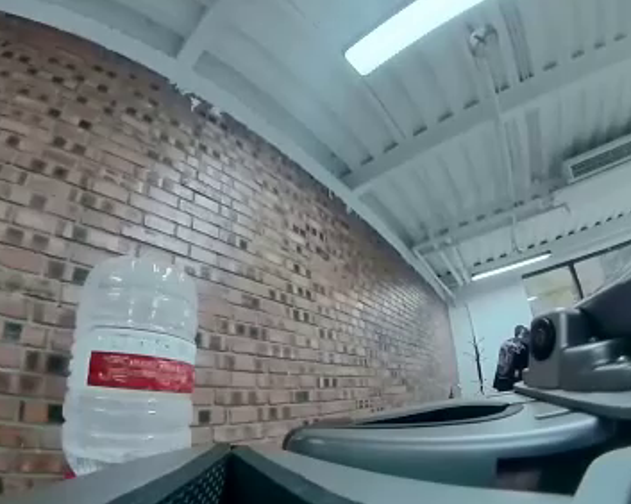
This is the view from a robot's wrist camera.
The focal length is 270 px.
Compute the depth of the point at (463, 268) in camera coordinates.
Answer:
168.5 in.
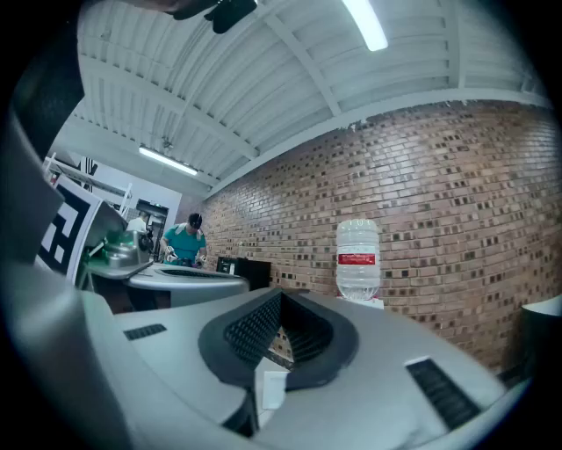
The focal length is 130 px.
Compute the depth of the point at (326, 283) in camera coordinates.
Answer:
37.3 in.
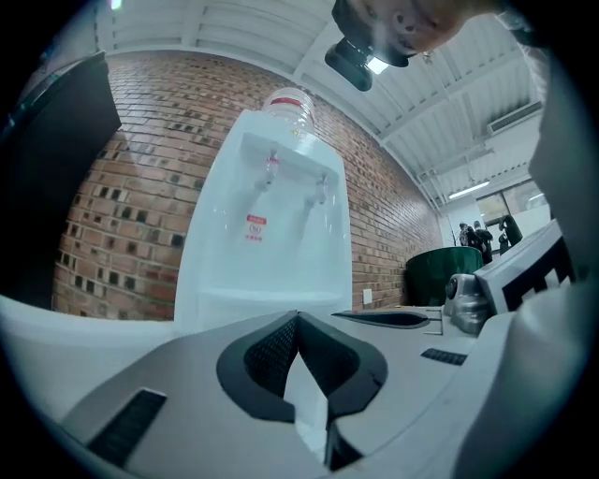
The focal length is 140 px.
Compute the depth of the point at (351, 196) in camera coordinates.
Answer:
38.1 in.
